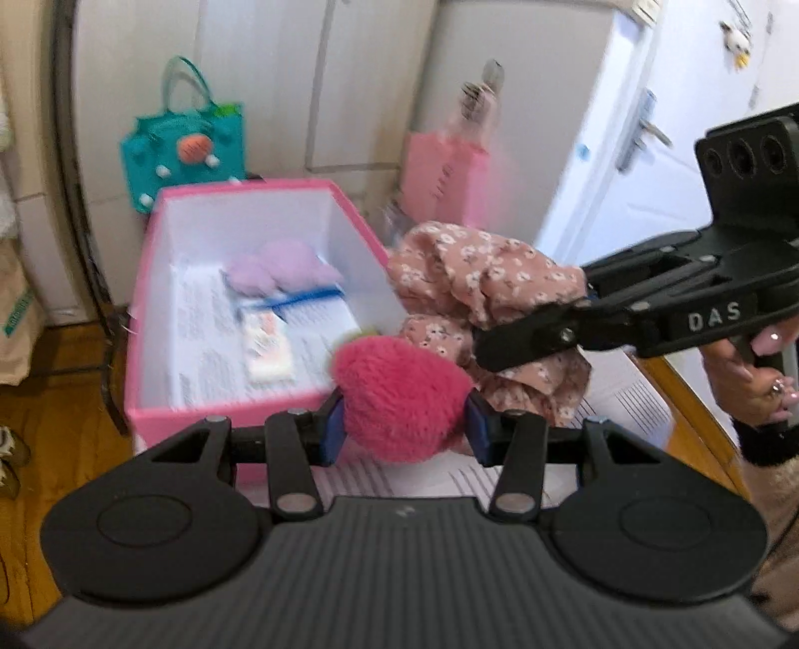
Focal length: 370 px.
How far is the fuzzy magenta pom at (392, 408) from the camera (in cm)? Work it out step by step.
Actual size ~ 4.5 cm
Endpoints: (379, 458), (411, 344)
Size in the image = sqrt((411 - 379)**2 + (458 - 344)**2) = 118 px
Depth = focal length * actual size / size in the image = 370 * 4.5 / 118 = 14.1 cm
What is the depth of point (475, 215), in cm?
91.9
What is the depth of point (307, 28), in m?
0.78
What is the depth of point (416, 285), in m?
0.16
